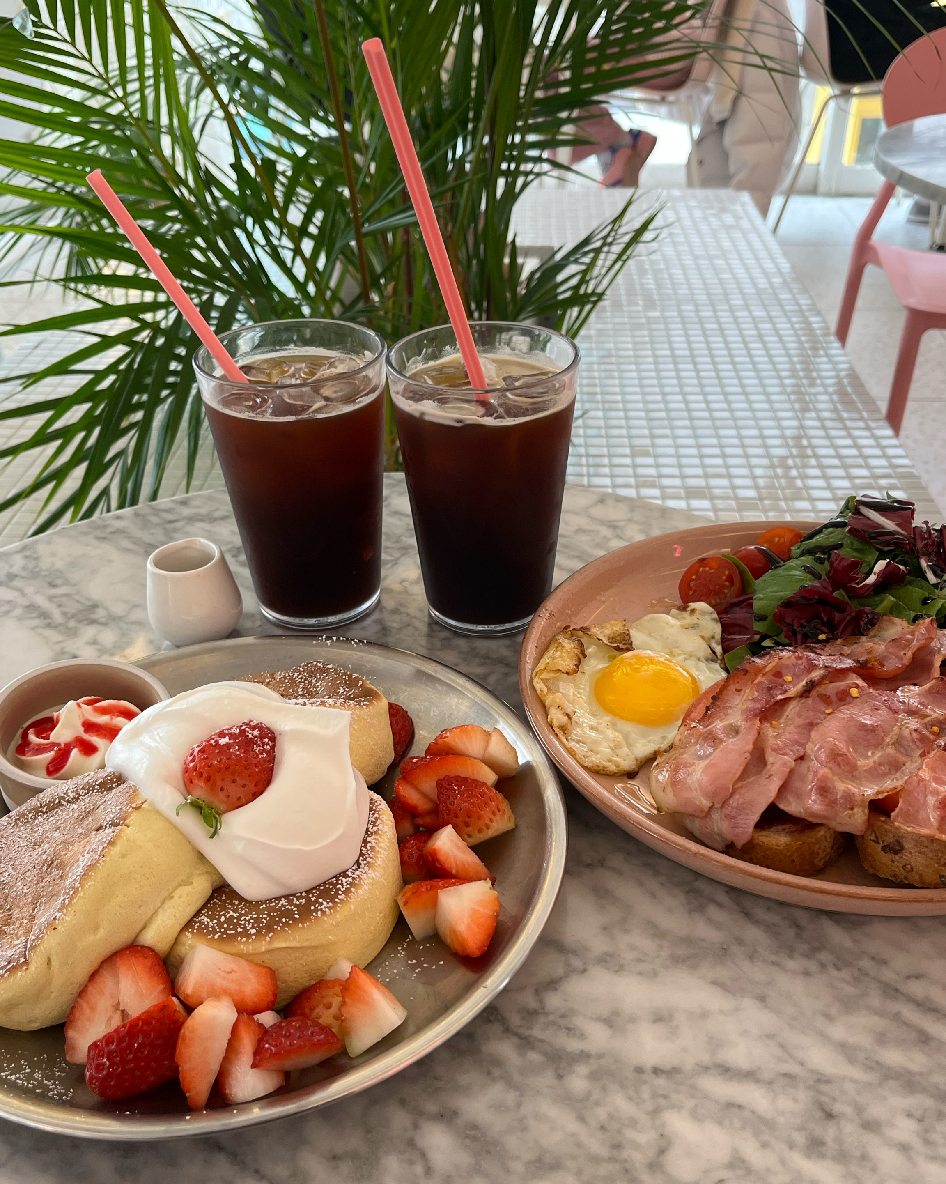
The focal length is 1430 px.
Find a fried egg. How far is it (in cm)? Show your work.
Pixel: (627, 683)
Opposite edges: (554, 731), (717, 626)
Apparent size = √((717 - 554)² + (731 - 626)²) = 194 px
True size ≈ 8.2 cm
Distance = focal length · true size / apparent size = 1430 · 8.2 / 194 = 60.4 cm
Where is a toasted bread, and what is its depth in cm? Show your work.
Pixel: (790, 844)
Opposite edges: (731, 843), (843, 847)
Apparent size = √((843 - 731)² + (847 - 843)²) = 112 px
True size ≈ 4.1 cm
Distance = focal length · true size / apparent size = 1430 · 4.1 / 112 = 52.3 cm
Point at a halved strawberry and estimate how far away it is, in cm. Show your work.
Pixel: (114, 997)
Opposite edges: (65, 1047), (157, 955)
Apparent size = √((157 - 65)² + (1047 - 955)²) = 130 px
True size ≈ 4.2 cm
Distance = focal length · true size / apparent size = 1430 · 4.2 / 130 = 46.2 cm
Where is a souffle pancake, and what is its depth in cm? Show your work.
Pixel: (342, 700)
Opposite edges: (290, 668), (393, 752)
Apparent size = √((393 - 290)² + (752 - 668)²) = 133 px
True size ≈ 5.3 cm
Distance = focal length · true size / apparent size = 1430 · 5.3 / 133 = 57.0 cm
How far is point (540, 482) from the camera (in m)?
0.633
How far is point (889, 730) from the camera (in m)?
0.536
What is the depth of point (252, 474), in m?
0.631
